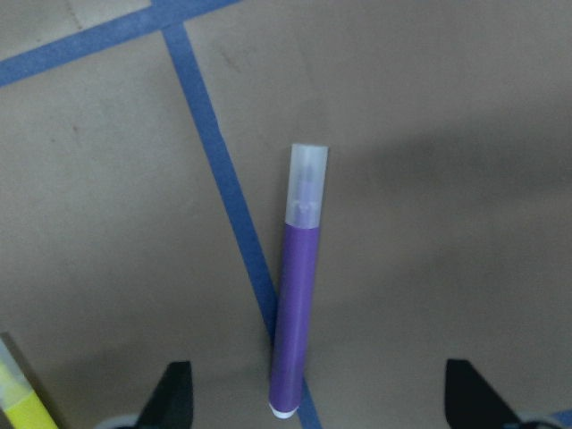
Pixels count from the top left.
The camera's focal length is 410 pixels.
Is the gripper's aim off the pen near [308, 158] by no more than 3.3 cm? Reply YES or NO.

NO

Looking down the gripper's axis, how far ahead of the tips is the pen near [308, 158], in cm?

2.6 cm

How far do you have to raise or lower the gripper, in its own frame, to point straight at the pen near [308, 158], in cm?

up by 8.0 cm

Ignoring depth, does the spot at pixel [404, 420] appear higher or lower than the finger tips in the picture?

lower

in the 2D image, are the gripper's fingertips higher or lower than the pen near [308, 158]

lower

